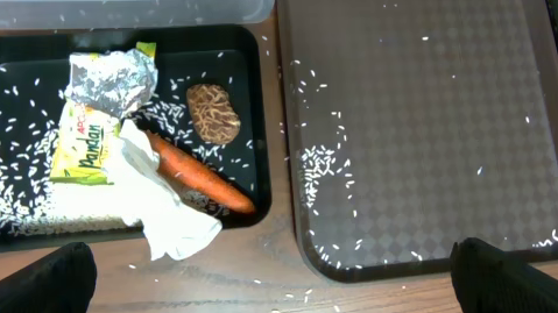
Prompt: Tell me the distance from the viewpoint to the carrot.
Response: Roughly 33.8cm.

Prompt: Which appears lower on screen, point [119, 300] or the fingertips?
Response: Point [119, 300].

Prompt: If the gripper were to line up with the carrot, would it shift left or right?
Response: Left.

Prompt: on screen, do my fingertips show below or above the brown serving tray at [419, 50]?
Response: Below.

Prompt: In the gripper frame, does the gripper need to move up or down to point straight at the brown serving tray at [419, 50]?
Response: Down.

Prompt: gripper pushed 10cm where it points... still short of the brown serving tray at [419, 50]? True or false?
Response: True.

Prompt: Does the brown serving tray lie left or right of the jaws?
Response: Right.

